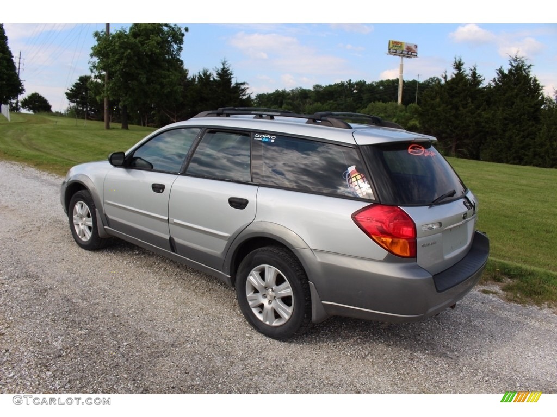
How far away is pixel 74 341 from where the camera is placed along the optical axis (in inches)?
134

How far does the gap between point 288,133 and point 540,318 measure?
9.90ft

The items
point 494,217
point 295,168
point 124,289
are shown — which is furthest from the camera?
point 494,217

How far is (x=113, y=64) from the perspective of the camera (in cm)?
3903

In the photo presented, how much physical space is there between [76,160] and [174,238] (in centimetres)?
1344

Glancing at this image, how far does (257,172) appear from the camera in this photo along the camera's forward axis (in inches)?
148

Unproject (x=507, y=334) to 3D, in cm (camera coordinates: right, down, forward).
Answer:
(200, 110, 390)

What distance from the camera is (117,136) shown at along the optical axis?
32656 millimetres

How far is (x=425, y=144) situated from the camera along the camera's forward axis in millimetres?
3750

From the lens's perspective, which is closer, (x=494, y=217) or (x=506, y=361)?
(x=506, y=361)

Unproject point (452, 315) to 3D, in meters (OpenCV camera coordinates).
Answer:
(1.65, 1.01, 4.22)

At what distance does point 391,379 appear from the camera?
10.3 ft

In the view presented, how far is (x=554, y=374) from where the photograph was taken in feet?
10.8

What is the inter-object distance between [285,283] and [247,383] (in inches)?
31.1

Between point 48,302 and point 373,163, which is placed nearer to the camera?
point 373,163

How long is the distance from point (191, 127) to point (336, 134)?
168cm

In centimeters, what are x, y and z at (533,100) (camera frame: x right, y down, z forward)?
(1818, -774, 3183)

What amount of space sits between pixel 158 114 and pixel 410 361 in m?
55.7

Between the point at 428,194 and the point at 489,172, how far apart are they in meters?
18.0

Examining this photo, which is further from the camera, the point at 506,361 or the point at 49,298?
the point at 49,298

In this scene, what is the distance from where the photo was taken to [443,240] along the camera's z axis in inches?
130

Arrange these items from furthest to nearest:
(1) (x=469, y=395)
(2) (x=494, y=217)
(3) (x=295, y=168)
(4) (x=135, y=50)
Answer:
(4) (x=135, y=50)
(2) (x=494, y=217)
(3) (x=295, y=168)
(1) (x=469, y=395)

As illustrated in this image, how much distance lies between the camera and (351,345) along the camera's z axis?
11.8 feet
